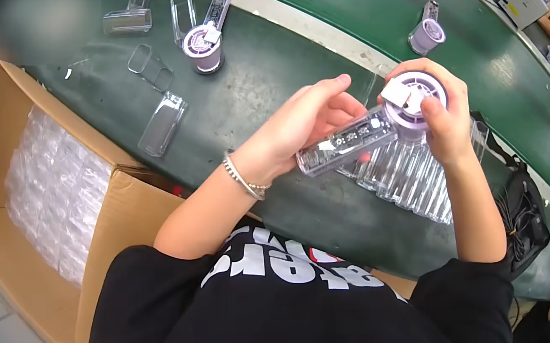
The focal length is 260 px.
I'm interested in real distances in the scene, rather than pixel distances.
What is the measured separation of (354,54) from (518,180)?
48.5cm

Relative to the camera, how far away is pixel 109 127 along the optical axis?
370 millimetres

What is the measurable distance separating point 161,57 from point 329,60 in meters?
0.29

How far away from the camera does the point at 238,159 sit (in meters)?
0.24

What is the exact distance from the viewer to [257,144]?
23.4 centimetres

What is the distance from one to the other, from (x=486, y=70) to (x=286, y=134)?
0.57 metres

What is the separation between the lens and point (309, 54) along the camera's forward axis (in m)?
0.39

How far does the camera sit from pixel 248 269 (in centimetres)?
24.2

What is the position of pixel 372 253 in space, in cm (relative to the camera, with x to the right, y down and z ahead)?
(16.0, 14.4, 40.1)

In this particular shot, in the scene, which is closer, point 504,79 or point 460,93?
point 460,93

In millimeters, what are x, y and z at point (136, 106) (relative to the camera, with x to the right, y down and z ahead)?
(-240, -103, 385)

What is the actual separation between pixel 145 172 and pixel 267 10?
34.4 cm

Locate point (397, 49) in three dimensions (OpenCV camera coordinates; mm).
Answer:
(229, -230, 408)

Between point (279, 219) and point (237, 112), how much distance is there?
0.18 meters

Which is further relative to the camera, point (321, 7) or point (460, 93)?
point (321, 7)

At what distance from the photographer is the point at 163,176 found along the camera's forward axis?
0.39 meters

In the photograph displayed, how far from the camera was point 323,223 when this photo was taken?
39.5cm

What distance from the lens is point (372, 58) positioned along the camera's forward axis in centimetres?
40.0

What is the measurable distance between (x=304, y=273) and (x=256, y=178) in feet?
0.36

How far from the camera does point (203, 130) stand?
15.17 inches
